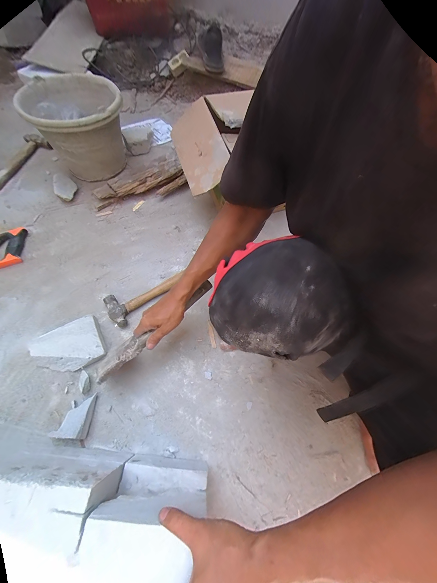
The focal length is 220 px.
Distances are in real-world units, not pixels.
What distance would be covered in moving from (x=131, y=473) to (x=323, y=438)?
41.5 cm

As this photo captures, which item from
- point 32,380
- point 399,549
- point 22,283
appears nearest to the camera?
point 399,549

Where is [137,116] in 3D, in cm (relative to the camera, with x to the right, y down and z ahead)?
(-38.4, -82.9, 104.0)

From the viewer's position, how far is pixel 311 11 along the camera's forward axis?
0.171 m

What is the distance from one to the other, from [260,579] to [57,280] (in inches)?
29.00

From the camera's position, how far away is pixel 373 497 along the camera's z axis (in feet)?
0.726

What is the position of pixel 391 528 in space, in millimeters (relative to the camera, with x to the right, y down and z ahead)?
(156, 214, 198)

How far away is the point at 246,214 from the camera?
425mm

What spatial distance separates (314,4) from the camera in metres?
0.169

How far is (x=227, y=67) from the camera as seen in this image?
1.044 m

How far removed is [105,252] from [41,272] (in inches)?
7.30

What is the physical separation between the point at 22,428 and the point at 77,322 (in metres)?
0.244

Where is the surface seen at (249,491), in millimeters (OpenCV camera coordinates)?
(64, 419, 459)

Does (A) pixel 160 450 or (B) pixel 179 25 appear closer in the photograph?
(A) pixel 160 450

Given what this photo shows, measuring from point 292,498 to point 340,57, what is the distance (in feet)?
2.188

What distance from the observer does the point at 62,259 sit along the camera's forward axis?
671 millimetres

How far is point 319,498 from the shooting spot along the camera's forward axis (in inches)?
17.32

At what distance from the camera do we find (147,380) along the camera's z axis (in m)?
0.539

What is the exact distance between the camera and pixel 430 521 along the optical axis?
186 mm

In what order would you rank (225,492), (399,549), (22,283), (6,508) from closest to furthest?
(399,549) < (6,508) < (225,492) < (22,283)

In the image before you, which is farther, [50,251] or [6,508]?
[50,251]

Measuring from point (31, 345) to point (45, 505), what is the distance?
0.365m
